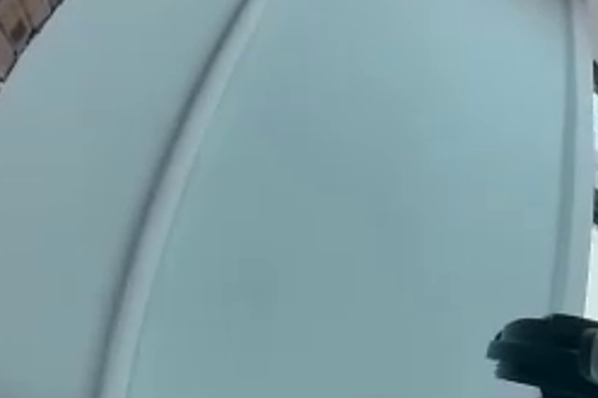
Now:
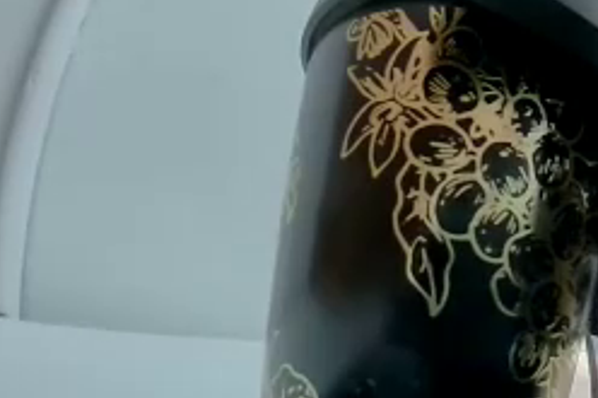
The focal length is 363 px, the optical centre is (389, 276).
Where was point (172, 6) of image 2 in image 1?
[237, 218]
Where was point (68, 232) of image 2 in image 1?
[158, 397]
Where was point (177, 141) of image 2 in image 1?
[242, 331]
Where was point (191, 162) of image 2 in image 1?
[253, 347]
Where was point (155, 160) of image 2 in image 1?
[225, 346]
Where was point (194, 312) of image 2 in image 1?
out of view
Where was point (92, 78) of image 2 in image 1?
[177, 281]
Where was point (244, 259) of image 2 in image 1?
out of view
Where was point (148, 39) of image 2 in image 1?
[219, 248]
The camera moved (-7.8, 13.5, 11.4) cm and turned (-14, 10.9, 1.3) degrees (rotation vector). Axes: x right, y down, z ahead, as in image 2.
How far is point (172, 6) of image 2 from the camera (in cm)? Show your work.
In image 1: (237, 218)
Lens distortion: too large to triangulate
Depth ~ 37.4 cm
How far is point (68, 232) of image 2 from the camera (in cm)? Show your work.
In image 1: (158, 397)
Lens distortion: too large to triangulate
Depth ~ 34.8 cm
